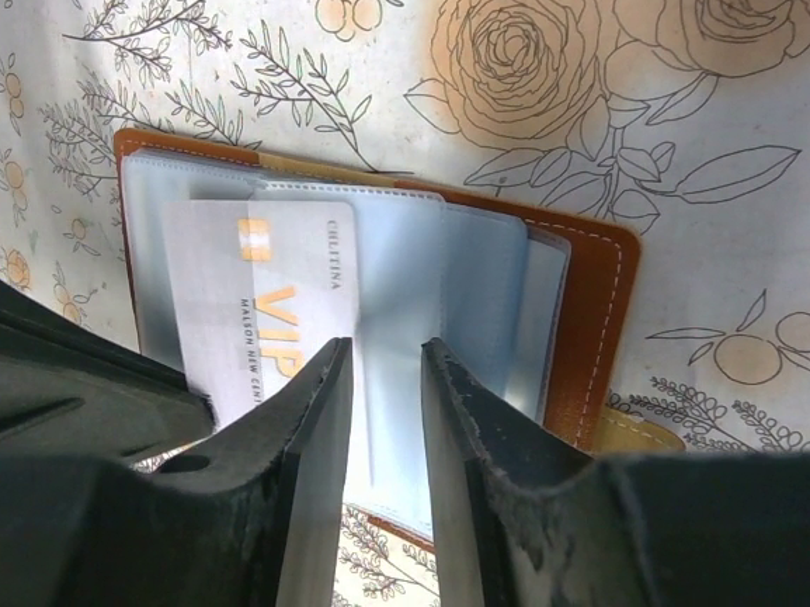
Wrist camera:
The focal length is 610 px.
**Question:** How big is the gap between the gripper tips and the whitish credit card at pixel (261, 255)?
**Answer:** 4.2 cm

